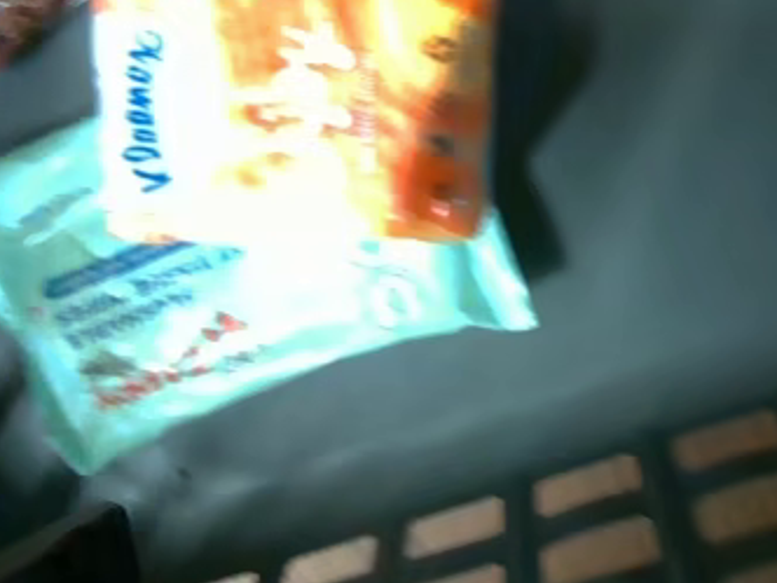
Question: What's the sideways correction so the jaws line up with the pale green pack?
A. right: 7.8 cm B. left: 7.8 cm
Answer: B.

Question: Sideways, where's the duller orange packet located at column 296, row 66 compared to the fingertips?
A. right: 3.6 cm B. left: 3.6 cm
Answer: B.

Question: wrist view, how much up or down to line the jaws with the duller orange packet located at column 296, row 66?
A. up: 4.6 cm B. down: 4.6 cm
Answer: A.

